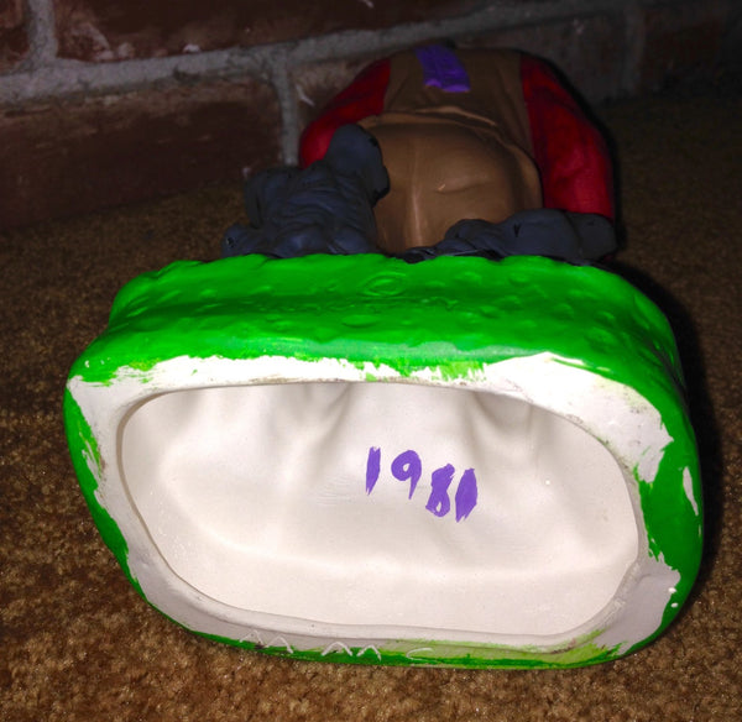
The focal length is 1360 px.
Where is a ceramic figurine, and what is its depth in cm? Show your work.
Pixel: (406, 397)
Edge pixels: (198, 629), (609, 160)
Size in pixels = √((609 - 198)² + (629 - 160)²) = 624 px
Real size ≈ 17.9 cm
Distance from the camera = focal length × real size / size in pixels = 1360 × 17.9 / 624 = 39.0 cm
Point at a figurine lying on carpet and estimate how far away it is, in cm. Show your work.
Pixel: (442, 168)
Edge pixels: (245, 191), (605, 150)
Size in pixels = √((605 - 245)² + (191 - 150)²) = 362 px
Real size ≈ 12.1 cm
Distance from the camera = focal length × real size / size in pixels = 1360 × 12.1 / 362 = 45.5 cm
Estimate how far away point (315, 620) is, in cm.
38.6
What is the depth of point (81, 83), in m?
0.559
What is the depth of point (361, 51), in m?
0.613
